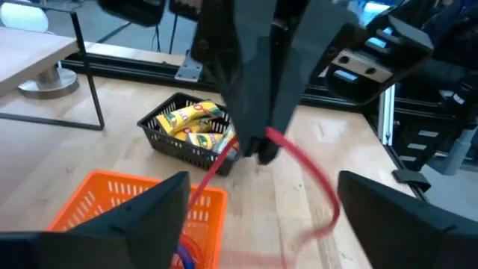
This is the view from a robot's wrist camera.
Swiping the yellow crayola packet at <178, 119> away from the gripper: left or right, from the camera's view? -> left
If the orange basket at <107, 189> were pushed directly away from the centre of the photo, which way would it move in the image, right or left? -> left
